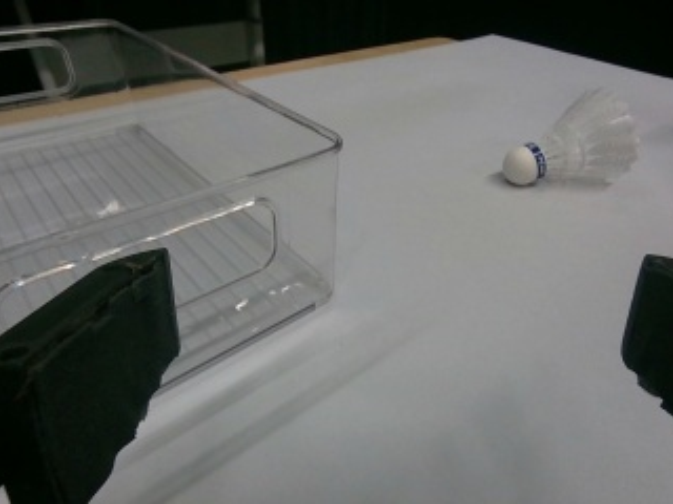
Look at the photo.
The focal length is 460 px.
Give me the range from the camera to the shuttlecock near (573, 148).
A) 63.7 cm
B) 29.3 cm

B)

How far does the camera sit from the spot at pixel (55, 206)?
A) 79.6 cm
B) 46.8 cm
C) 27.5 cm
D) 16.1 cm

C)

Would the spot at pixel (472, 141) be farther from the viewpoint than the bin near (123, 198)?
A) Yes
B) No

A)

